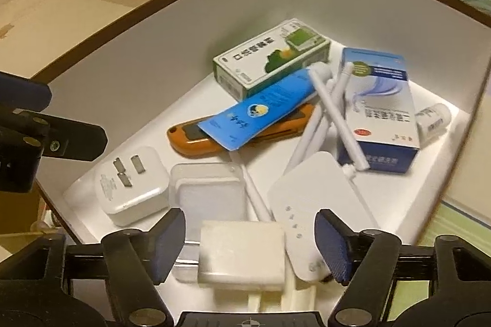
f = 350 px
Q1. In a nearest-first ordering of the small white bottle located at (434, 115) and the white block located at (242, 258) by distance from the camera, would placing the white block located at (242, 258) first be correct or wrong?
A1. Correct

Q2. Of left or right, which half of the picture lacks the small white bottle located at (434, 115)?
A2. Left

Q3. If the white block located at (242, 258) were nudged slightly to the right from the camera's view, would the white block located at (242, 258) and the small white bottle located at (434, 115) end up further apart or closer together?
A3. Closer together

Q4. With depth measured from the camera, does `depth(the small white bottle located at (434, 115)) < depth(the white block located at (242, 258))` hold?
A4. No

